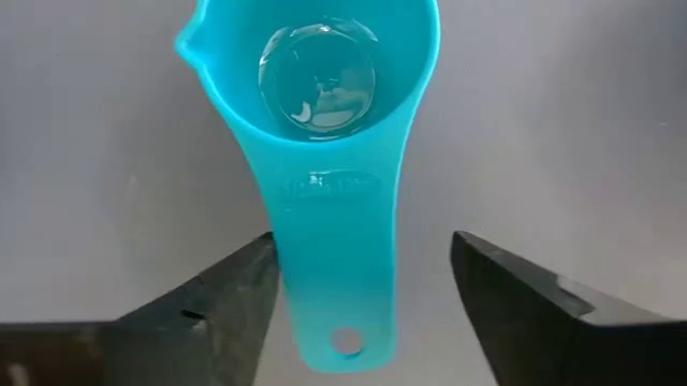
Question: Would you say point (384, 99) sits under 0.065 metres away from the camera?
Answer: nope

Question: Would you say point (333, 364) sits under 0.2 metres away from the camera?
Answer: yep

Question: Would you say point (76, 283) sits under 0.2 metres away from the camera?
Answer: yep

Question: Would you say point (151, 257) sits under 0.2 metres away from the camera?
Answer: yep

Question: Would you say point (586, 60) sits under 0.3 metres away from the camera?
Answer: yep

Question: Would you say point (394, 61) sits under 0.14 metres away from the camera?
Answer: yep

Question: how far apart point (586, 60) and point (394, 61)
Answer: Looks like 0.084 metres.

